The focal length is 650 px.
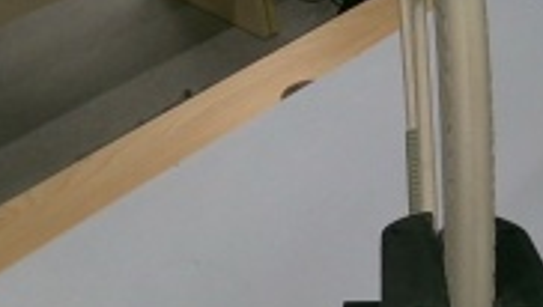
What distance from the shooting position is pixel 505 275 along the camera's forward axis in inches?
3.32

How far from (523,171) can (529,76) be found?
123 mm

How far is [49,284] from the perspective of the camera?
448 millimetres

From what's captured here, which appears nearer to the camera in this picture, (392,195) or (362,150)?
(392,195)

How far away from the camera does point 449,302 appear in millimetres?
80

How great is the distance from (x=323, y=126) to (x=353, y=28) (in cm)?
18.9

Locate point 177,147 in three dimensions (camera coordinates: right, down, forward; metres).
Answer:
(-0.077, -0.004, 0.575)

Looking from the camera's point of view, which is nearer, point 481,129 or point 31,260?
point 481,129

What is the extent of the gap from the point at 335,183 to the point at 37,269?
211 mm

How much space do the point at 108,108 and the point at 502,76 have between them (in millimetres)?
1379

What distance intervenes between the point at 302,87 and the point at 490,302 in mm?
542

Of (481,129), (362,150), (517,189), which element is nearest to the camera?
(481,129)

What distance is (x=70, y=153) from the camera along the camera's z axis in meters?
1.654

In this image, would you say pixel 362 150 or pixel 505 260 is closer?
pixel 505 260

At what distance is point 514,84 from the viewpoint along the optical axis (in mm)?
529

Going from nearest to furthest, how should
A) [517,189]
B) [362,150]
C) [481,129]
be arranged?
[481,129] → [517,189] → [362,150]

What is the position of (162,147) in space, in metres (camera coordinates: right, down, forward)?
(-0.089, -0.004, 0.579)

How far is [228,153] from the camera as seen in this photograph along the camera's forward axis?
0.522 meters

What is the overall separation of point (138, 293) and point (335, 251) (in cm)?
12.9

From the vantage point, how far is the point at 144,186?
509 mm

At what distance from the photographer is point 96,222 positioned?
48.8cm

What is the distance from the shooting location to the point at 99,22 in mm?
2161

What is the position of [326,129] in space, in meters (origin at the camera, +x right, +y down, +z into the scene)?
(0.046, -0.019, 0.527)
